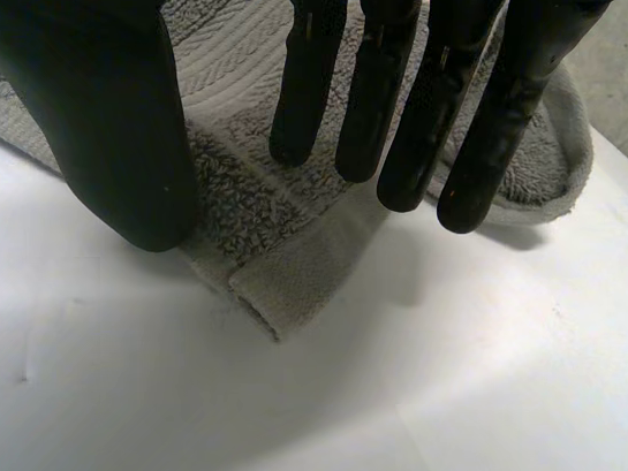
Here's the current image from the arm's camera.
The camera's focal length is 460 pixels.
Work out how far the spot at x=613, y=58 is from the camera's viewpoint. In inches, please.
The distance between the lens and the spot at x=613, y=58 is 21.5 in.

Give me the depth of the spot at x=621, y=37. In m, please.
From the viewpoint of this photo, the spot at x=621, y=37 is 0.538 m away.

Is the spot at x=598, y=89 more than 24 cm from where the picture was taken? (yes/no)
Yes.

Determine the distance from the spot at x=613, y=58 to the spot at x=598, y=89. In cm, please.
The spot at x=613, y=58 and the spot at x=598, y=89 sit about 3.8 cm from each other.

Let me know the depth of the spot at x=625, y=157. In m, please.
The spot at x=625, y=157 has a depth from the camera of 0.533 m.

